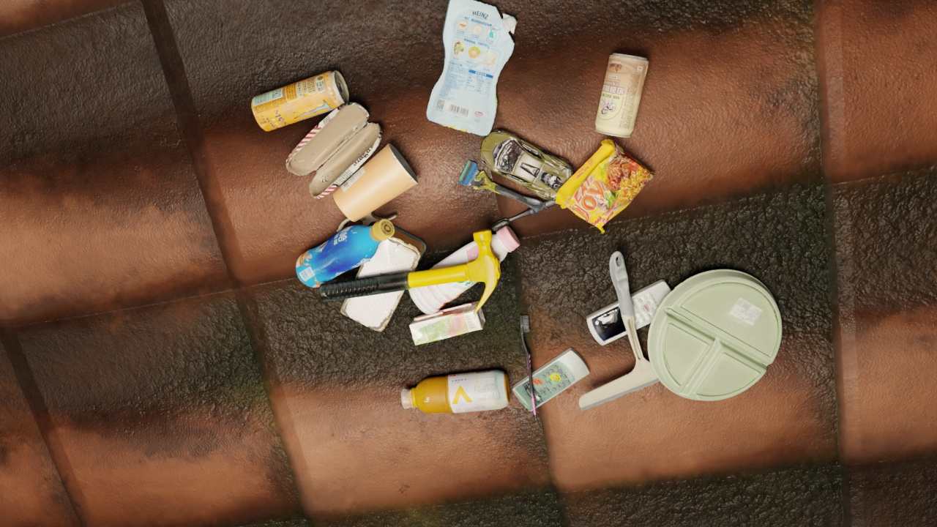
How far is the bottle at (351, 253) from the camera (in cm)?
108.3
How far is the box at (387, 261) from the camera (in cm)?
113.6
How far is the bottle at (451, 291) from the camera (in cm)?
111.1
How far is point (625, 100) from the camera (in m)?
0.976
